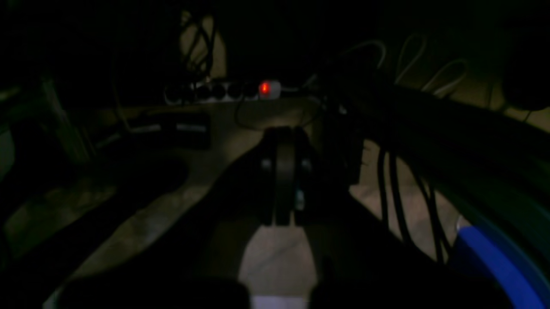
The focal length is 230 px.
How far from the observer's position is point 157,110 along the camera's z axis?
1.649ft
